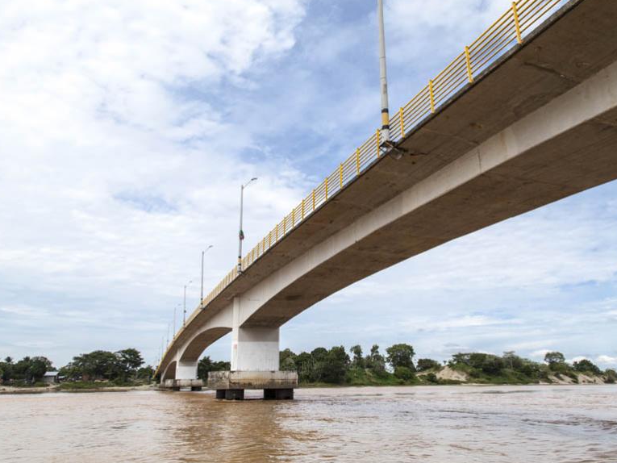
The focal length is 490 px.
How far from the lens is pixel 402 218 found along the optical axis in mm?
19228

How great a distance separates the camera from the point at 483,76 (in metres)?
12.2

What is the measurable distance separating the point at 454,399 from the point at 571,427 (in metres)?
24.4

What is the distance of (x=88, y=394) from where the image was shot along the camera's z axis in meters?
68.0

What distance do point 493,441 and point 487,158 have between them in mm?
8044

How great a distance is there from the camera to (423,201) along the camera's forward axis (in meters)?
17.8

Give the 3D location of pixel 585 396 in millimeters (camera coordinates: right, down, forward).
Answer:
(25202, 15019, 44558)

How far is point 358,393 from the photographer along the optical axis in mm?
60595

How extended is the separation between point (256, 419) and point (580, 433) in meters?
12.3

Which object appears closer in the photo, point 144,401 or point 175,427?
point 175,427

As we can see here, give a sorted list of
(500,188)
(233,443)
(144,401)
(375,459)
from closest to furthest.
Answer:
(375,459) → (233,443) → (500,188) → (144,401)

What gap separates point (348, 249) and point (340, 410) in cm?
898

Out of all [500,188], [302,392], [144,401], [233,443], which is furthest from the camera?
[302,392]

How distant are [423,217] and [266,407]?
51.4 feet

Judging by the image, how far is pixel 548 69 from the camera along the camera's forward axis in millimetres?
11619

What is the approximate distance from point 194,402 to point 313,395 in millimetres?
14426

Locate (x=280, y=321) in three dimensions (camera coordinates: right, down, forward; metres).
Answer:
(-2.08, 6.68, 36.70)

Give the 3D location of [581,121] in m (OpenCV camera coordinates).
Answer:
(6.58, -2.66, 11.84)

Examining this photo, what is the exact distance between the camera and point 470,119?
13971 millimetres

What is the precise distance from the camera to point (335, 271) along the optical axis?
2758 cm

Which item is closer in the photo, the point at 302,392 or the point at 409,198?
the point at 409,198

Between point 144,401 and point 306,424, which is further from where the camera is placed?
point 144,401

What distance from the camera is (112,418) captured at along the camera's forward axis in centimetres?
2480
